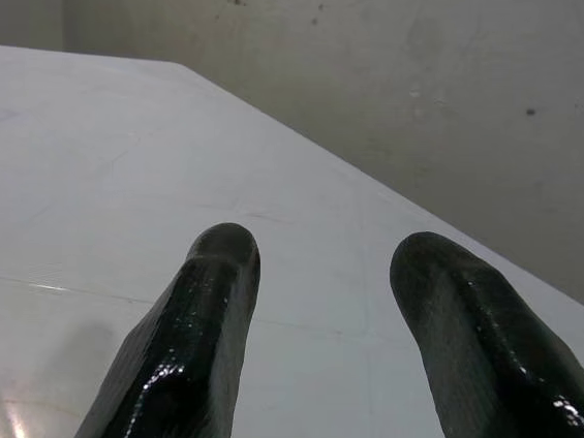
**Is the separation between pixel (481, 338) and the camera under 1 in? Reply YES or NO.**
NO

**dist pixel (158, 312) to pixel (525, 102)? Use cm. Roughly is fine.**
Approximately 58 cm.

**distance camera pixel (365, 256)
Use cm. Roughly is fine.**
34 cm from the camera.

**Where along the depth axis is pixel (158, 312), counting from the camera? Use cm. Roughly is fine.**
I'd estimate 7 cm.

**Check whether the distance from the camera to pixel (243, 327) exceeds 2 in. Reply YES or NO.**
YES

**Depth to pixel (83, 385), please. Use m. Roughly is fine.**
It's 0.18 m away.

